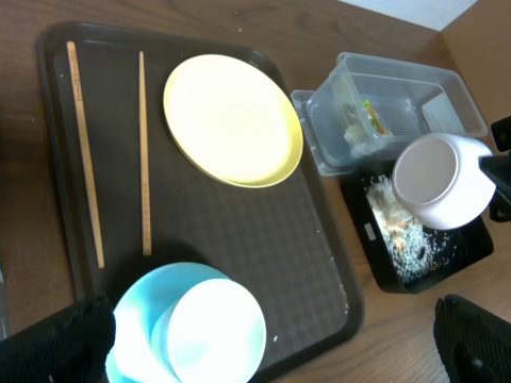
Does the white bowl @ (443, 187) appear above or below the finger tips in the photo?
Above
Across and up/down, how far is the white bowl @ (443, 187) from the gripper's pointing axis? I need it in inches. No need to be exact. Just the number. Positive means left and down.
[-7, 3]
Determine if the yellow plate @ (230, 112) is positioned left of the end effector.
Yes
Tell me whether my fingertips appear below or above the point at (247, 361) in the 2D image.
Above
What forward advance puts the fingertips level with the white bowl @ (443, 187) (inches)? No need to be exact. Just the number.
10
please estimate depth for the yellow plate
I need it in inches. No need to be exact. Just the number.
17
